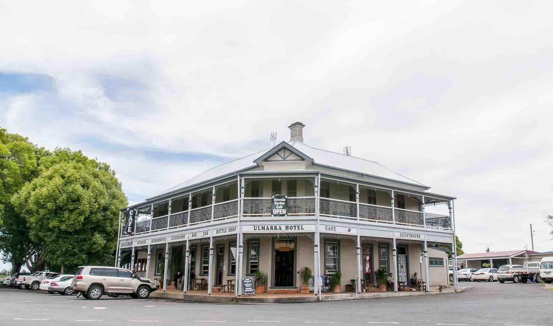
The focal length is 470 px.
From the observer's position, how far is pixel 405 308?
15.3 m

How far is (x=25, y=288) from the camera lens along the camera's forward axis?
117ft

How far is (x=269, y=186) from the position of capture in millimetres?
24466

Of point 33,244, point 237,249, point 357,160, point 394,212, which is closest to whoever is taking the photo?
point 237,249

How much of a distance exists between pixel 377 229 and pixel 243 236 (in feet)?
21.6

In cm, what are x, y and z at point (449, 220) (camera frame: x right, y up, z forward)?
(978, -324, 2649)

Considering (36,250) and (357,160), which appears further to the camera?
(36,250)

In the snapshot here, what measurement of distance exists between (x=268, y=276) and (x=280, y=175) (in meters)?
5.11

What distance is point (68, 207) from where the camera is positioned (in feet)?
108

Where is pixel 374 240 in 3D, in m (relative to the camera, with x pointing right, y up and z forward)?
(5.21, -4.16, 25.06)

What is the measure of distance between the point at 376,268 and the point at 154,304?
12.8m

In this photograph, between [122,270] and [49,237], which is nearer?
[122,270]

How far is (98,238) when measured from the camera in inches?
1314

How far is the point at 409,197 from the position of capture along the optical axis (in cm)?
2823

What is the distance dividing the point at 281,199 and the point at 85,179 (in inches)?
761

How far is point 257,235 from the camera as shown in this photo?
72.4 ft

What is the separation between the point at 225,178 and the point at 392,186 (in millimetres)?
8514

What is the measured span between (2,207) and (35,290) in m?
6.34

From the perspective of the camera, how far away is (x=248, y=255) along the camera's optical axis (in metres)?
23.7

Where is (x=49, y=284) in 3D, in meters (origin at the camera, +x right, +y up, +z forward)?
(-12.97, -6.98, 26.82)

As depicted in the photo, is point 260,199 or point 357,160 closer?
point 260,199

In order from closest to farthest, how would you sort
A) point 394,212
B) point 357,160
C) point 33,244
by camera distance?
1. point 394,212
2. point 357,160
3. point 33,244

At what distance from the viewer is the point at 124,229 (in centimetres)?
3182
